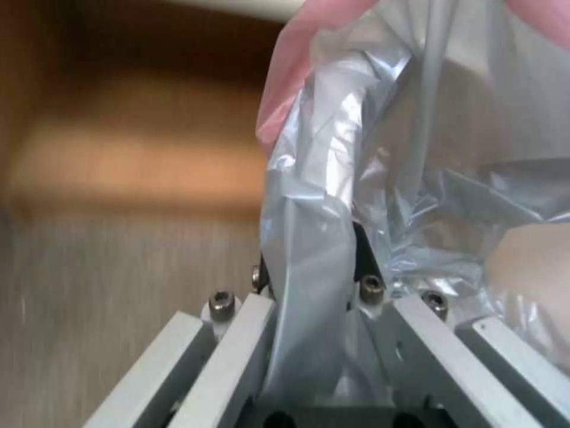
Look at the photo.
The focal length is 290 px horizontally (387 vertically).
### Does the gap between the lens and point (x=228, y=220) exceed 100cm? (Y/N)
N

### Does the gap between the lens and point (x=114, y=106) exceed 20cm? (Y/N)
Y

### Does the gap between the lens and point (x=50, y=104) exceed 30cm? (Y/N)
Y

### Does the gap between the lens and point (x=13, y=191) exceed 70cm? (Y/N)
N

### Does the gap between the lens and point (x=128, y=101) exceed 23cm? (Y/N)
Y

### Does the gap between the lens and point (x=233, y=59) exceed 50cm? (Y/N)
Y

